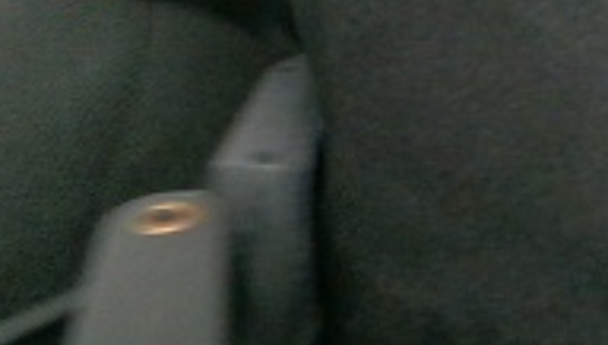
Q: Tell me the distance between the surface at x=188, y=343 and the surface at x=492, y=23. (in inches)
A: 1.5 inches
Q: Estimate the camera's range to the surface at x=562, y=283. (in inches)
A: 2.5 inches
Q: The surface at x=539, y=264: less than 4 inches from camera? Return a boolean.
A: true
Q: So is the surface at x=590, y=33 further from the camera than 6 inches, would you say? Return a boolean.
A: false
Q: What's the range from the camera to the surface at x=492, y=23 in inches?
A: 2.5 inches
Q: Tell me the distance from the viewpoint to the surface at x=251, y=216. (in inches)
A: 3.0 inches
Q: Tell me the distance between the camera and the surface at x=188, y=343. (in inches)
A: 2.2 inches
